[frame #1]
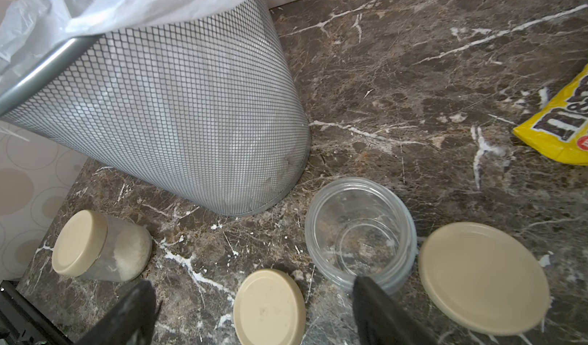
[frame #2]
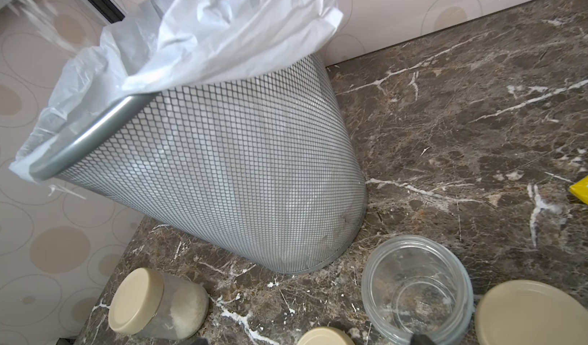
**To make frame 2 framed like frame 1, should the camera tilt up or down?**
down

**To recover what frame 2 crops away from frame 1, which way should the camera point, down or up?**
down

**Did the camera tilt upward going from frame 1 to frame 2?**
yes

